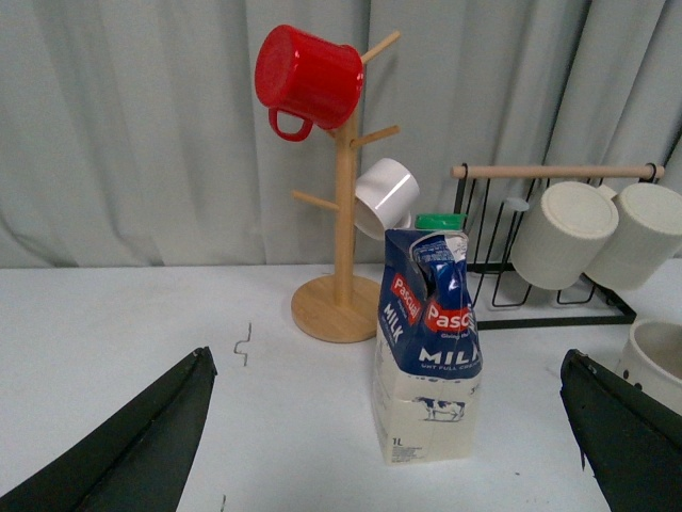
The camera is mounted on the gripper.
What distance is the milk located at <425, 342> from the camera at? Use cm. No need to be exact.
Along the camera's viewing axis, the milk located at <425, 342> is 28 cm out.
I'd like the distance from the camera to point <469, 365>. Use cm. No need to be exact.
Measured from the camera, point <469, 365> is 28 cm away.
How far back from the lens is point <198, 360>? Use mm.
From where the picture was taken, point <198, 360> is about 92 mm away.
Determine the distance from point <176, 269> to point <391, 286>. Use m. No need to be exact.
Point <176, 269> and point <391, 286> are 0.40 m apart.
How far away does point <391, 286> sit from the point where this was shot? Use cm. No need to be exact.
Looking through the camera, point <391, 286> is about 31 cm away.
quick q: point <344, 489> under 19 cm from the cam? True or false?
False
